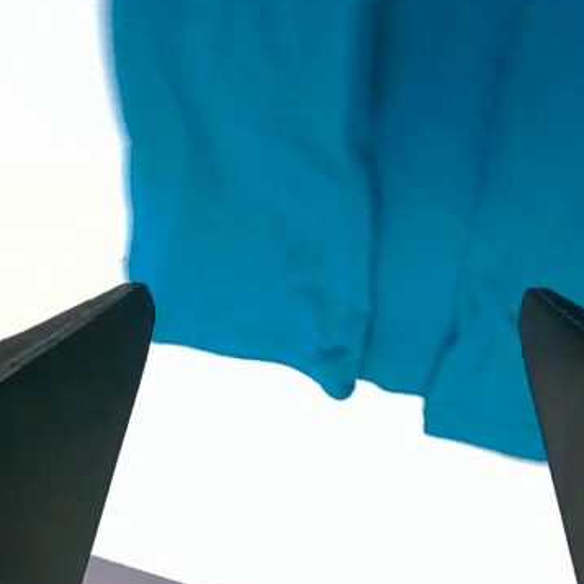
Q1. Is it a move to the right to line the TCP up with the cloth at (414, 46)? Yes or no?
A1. yes

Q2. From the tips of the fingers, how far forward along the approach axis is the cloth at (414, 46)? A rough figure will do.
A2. Still 13 centimeters.

